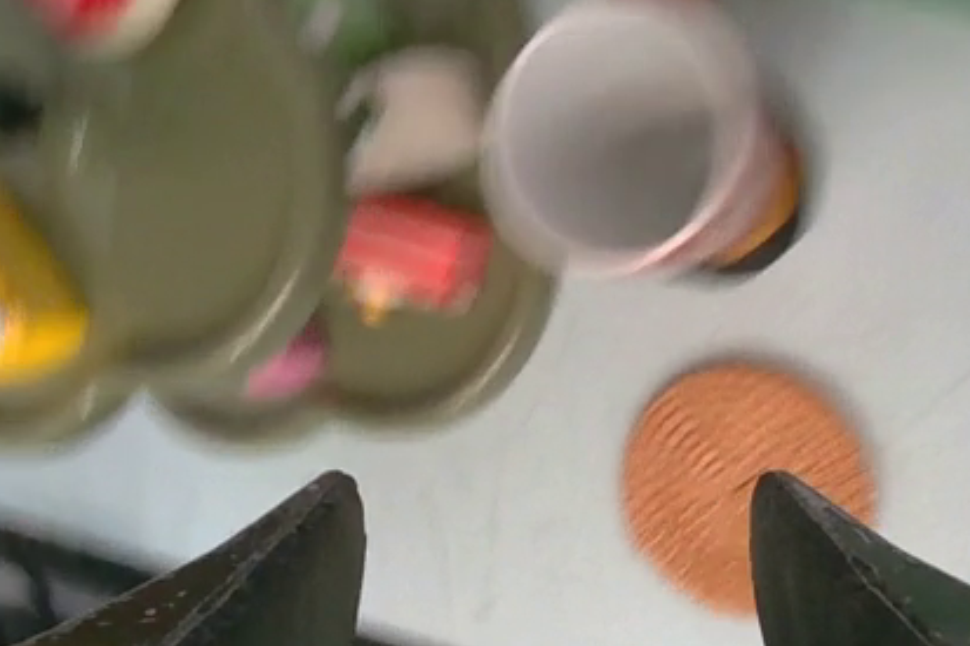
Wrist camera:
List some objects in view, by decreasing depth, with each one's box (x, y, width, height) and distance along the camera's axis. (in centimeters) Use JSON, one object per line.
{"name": "pink object", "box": [247, 324, 82, 78], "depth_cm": 46.7}
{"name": "round brown coaster", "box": [622, 364, 254, 251], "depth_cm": 40.1}

